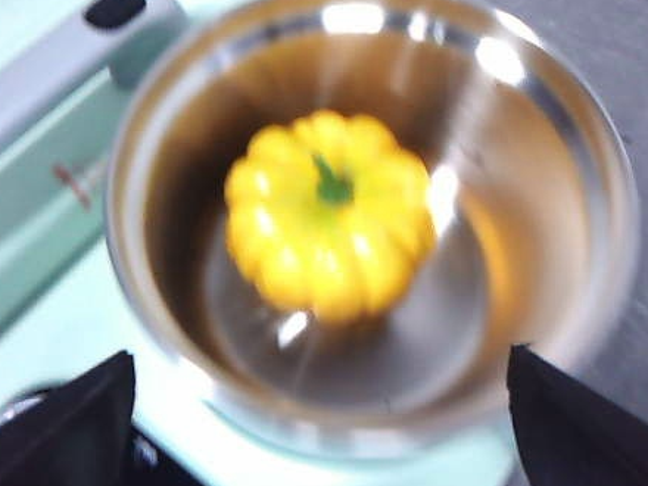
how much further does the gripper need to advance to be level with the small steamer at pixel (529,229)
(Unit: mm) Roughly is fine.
approx. 116 mm

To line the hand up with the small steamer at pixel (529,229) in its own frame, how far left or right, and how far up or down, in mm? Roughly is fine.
right: 75 mm; down: 20 mm

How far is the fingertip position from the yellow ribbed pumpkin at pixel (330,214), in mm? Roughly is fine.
approx. 111 mm

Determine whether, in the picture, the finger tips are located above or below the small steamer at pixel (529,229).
below

